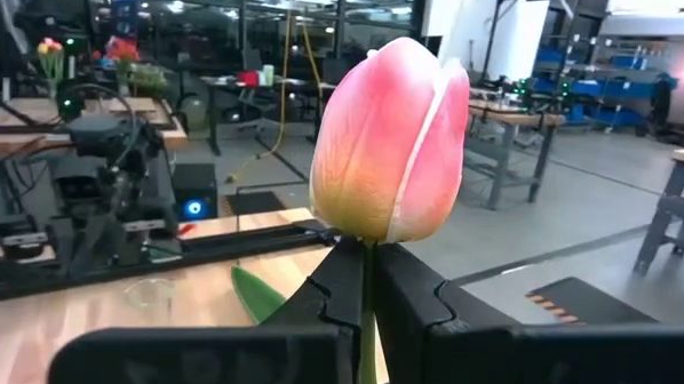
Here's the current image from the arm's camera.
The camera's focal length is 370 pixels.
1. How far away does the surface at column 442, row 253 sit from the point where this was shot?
245 cm.
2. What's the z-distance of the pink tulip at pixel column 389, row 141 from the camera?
9 cm.
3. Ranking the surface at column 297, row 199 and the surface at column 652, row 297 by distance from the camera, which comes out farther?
The surface at column 297, row 199.
